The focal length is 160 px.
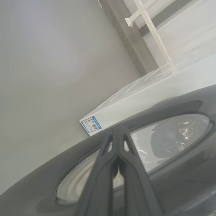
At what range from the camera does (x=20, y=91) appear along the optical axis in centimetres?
61.4

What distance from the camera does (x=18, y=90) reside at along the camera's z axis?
0.613 meters

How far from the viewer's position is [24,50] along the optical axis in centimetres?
66.4

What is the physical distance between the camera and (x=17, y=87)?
2.011 feet

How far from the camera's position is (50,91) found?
691 mm

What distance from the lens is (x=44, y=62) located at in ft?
2.315

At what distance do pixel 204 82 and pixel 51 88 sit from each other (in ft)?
1.927

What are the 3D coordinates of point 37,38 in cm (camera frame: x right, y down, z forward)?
(-31.4, -31.6, 71.4)

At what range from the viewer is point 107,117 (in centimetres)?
62.2

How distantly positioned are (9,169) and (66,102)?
0.327 metres

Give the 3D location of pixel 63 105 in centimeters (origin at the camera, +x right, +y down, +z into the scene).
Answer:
(-19.5, -1.2, 71.0)

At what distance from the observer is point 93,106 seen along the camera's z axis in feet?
2.606

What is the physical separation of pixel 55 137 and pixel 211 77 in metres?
0.580

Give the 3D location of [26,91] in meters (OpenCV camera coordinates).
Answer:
(-0.312, -0.064, 0.628)

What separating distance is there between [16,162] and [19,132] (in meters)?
0.101

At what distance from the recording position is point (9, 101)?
1.913 ft
